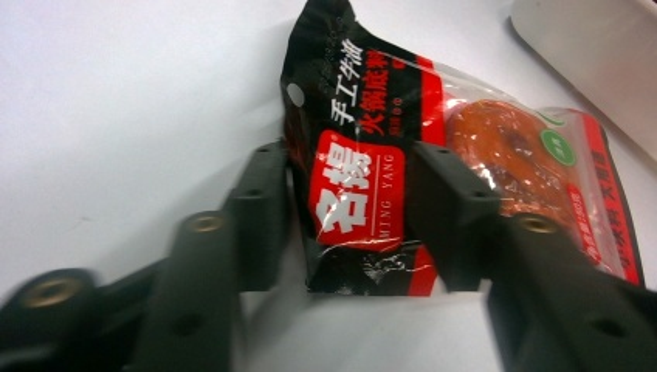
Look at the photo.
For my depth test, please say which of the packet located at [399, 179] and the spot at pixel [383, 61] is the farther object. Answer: It would be the spot at pixel [383, 61].
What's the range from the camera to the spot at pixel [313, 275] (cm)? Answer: I'd estimate 9.4 cm.
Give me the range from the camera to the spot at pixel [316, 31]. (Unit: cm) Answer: About 12.8 cm.
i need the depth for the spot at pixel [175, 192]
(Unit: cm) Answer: 10.6 cm from the camera.
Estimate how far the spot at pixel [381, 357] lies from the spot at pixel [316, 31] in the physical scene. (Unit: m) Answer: Just about 0.116 m.
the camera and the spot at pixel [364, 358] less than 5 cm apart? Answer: No.
